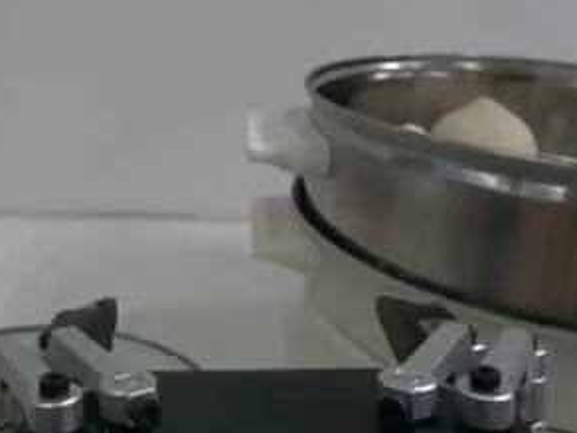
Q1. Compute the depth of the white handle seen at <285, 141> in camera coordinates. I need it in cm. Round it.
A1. 37 cm

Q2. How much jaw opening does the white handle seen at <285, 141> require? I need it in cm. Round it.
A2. 4 cm

